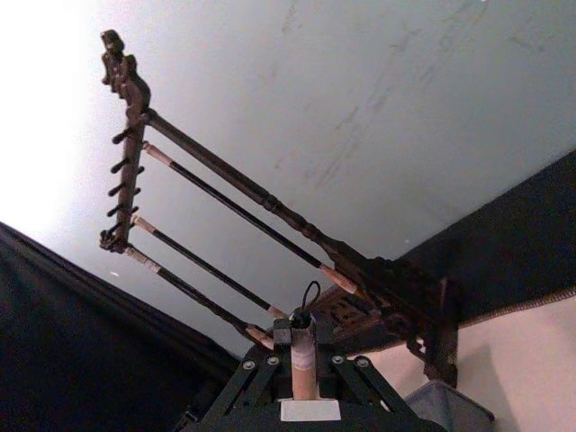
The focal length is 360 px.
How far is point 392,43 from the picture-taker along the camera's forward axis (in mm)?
327

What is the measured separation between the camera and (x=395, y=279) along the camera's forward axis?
12.37 inches

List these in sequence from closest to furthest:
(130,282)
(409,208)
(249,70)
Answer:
(249,70) → (409,208) → (130,282)

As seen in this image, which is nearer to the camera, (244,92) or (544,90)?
(544,90)

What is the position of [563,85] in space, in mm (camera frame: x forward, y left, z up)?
(297, -235, 110)

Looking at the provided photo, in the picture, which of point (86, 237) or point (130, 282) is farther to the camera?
point (130, 282)

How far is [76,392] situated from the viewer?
93.3cm

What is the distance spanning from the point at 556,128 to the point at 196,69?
385 mm

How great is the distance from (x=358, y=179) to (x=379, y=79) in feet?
0.439

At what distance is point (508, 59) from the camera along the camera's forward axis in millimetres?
300

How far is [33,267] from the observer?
1.056 metres

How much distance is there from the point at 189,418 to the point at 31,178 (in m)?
0.679

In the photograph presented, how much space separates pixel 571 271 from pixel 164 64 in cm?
46.6

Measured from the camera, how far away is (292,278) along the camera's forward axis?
26.67 inches

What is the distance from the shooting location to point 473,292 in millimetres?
331

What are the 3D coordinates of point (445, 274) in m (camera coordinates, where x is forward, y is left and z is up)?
(0.390, -0.176, -0.065)

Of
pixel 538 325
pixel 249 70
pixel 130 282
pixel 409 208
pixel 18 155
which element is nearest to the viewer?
pixel 538 325

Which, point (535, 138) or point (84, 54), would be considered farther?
point (84, 54)

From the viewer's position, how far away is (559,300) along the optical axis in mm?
242

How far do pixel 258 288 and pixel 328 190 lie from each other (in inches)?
13.80

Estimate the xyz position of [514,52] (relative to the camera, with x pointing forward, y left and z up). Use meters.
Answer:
(0.295, -0.192, 0.138)

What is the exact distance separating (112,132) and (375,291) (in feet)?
1.654

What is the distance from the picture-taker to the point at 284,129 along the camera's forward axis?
0.442 meters
